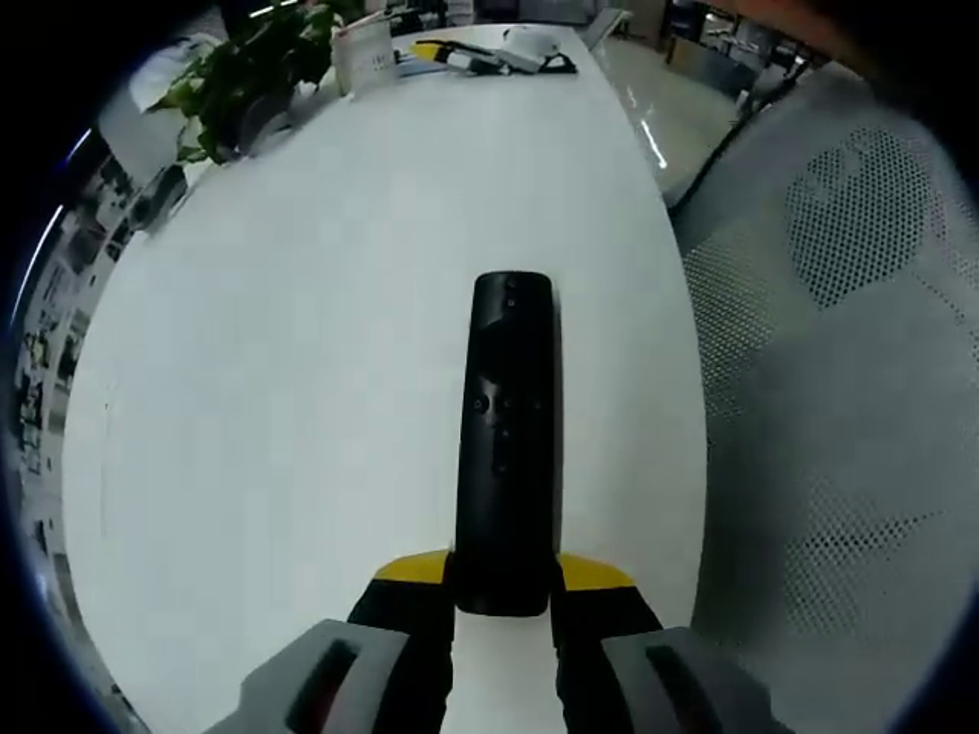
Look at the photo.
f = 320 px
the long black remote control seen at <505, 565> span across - 3.5 centimetres
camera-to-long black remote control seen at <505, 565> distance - 10.0 centimetres
